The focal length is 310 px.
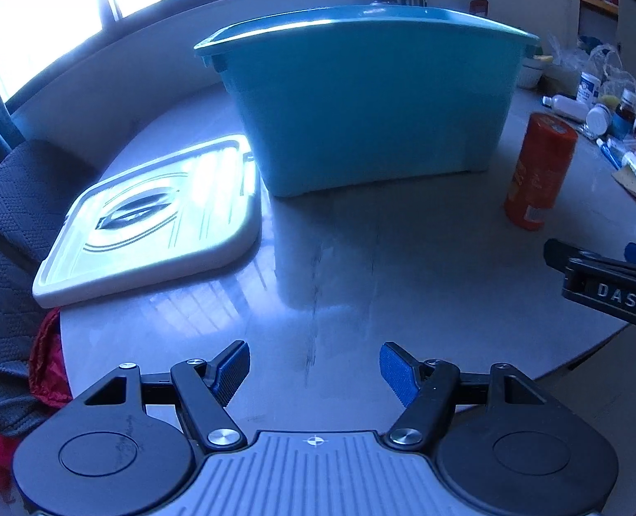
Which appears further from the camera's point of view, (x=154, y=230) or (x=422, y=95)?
(x=154, y=230)

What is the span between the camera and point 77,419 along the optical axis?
0.05 m

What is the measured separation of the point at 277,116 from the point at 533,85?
66.5 centimetres

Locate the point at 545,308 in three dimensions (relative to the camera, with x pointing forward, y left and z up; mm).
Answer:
(195, -183, -38)

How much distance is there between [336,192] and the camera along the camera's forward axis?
308mm

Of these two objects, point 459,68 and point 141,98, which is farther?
point 141,98

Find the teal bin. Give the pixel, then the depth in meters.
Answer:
(369, 108), 0.233 meters

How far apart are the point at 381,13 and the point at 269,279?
14.80 inches

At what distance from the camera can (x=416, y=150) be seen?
0.28 metres

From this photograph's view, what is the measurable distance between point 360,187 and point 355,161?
3.5cm

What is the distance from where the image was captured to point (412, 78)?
21.1 centimetres

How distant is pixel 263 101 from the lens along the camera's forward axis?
220mm

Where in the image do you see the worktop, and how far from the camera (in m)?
[341,276], 0.240 m

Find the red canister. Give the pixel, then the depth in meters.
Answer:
(538, 169), 0.202 meters

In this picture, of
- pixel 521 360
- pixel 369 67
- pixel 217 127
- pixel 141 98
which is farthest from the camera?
pixel 141 98

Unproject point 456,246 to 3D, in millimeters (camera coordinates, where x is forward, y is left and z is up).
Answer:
(247, -119, 11)

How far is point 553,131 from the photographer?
174 mm

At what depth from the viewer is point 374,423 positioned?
0.17 meters

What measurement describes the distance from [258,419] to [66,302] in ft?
0.85

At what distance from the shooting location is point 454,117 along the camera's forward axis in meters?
0.25

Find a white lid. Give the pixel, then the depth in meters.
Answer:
(151, 219), 0.305 meters
